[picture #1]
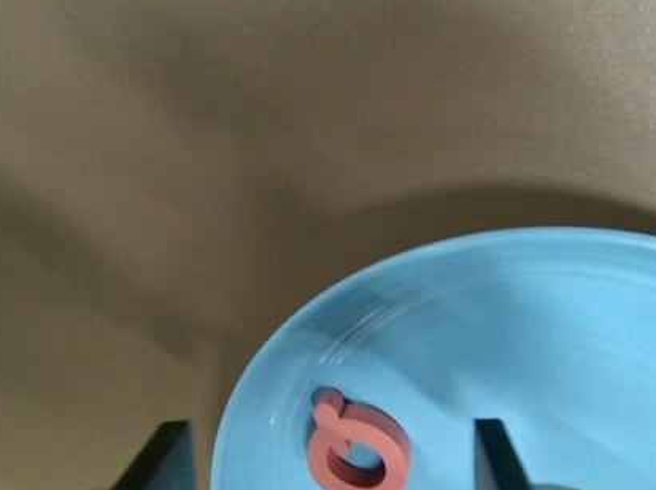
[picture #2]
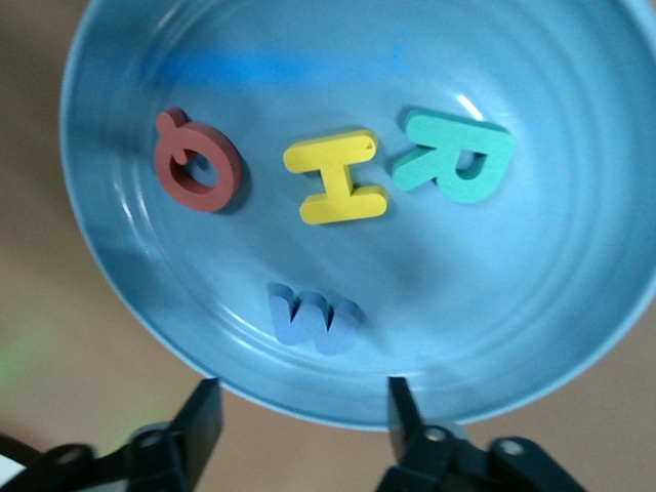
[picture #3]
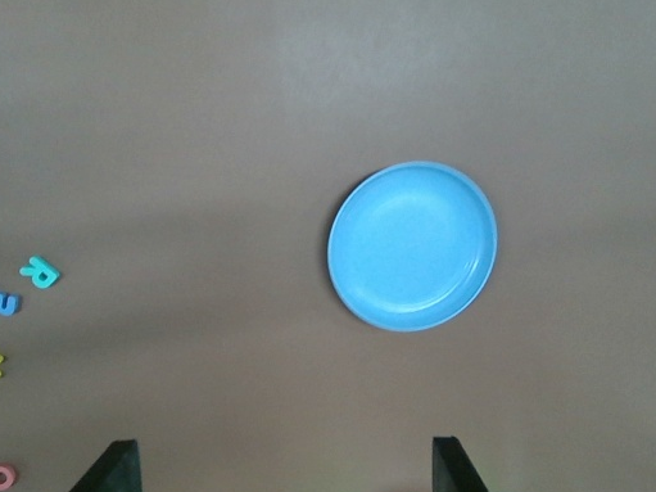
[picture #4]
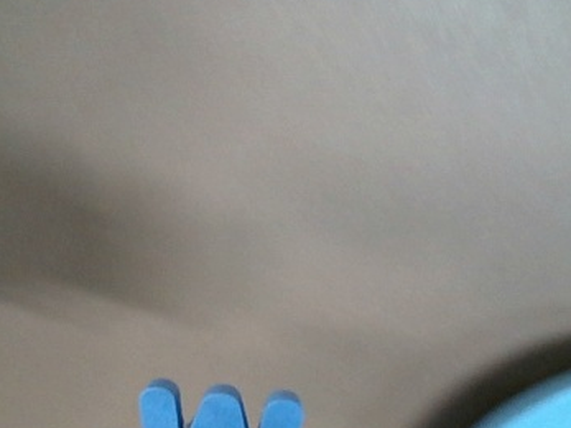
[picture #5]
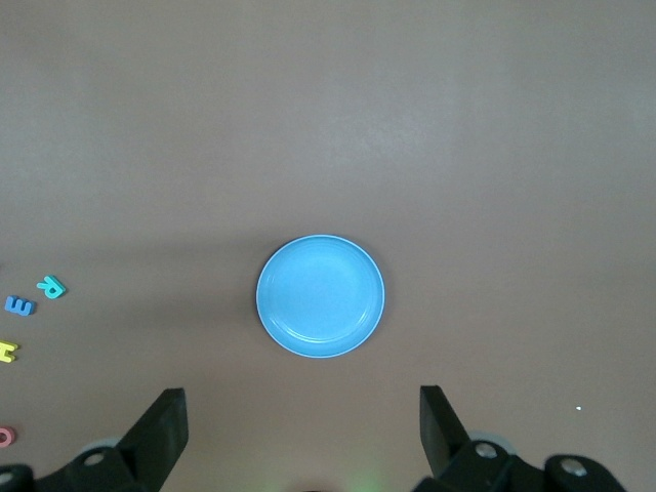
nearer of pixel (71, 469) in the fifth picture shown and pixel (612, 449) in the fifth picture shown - pixel (71, 469) in the fifth picture shown
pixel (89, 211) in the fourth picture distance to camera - 22.3 centimeters
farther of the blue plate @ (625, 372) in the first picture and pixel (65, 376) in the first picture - pixel (65, 376) in the first picture
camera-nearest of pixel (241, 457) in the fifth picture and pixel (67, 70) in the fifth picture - pixel (67, 70) in the fifth picture
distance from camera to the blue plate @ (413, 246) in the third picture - 58.5 centimeters
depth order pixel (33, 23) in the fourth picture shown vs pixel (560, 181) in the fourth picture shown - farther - pixel (560, 181) in the fourth picture shown
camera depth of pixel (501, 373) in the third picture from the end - 64.2 centimeters
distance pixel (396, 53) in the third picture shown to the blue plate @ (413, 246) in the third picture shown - 21.3 centimeters
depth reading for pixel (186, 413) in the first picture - 21.2 centimeters
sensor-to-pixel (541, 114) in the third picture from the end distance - 57.0 centimeters
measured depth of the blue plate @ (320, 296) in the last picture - 62.8 centimeters
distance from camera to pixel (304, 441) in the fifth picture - 67.6 centimeters
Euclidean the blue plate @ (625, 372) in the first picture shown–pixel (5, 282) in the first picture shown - 19.5 centimeters
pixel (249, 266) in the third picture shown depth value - 57.1 centimeters
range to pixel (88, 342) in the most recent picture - 63.0 centimeters
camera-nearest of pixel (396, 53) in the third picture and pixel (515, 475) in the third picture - pixel (396, 53) in the third picture
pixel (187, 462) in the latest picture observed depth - 67.3 centimeters
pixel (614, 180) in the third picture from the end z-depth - 59.9 centimeters
